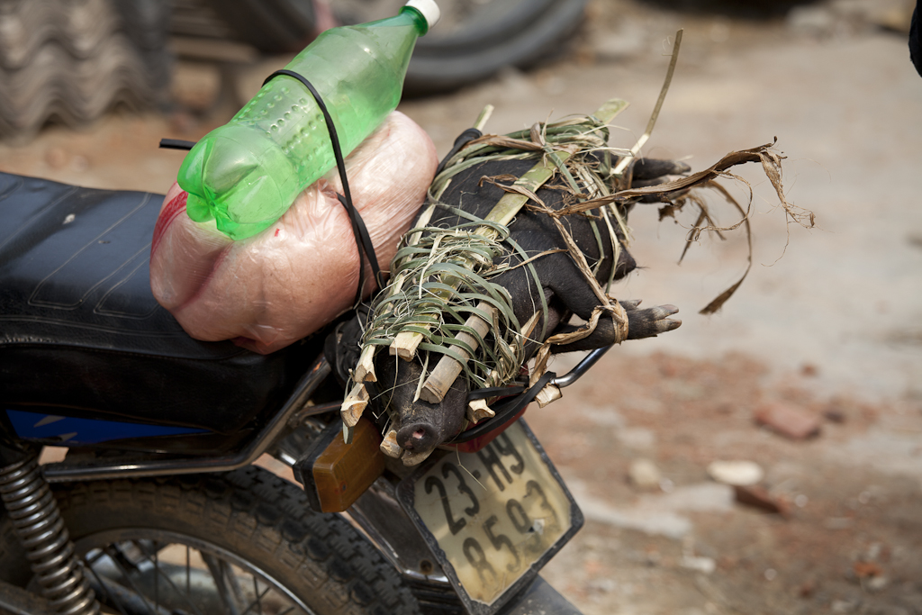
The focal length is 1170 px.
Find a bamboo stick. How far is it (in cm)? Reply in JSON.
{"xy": [655, 109], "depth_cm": 122.9}
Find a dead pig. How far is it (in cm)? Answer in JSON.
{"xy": [524, 296], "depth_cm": 107.2}
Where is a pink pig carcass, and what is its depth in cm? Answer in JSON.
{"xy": [292, 250], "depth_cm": 109.0}
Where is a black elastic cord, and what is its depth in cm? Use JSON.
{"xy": [348, 195], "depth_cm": 112.3}
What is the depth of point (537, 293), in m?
1.084
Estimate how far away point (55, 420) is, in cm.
129.1
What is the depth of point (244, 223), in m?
1.075
